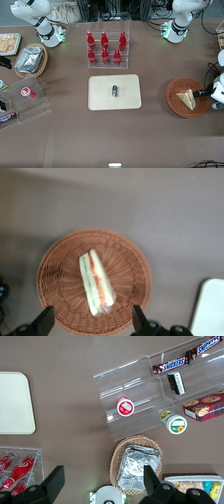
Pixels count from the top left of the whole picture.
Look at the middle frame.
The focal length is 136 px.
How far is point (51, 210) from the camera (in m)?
0.370
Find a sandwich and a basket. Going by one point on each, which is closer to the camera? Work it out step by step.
Sandwich: at (96, 281), depth ≈ 29.2 cm
Basket: at (56, 276), depth ≈ 37.2 cm
Comparison: 29.2 < 37.2
Closer: sandwich
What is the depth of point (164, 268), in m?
0.401
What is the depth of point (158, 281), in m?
0.405
